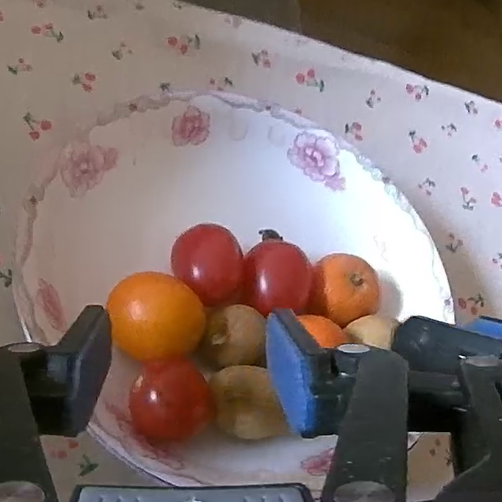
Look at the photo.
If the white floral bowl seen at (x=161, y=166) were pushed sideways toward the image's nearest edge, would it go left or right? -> left
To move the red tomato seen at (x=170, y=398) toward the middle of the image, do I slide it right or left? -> right
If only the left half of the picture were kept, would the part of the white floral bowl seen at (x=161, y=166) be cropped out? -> no
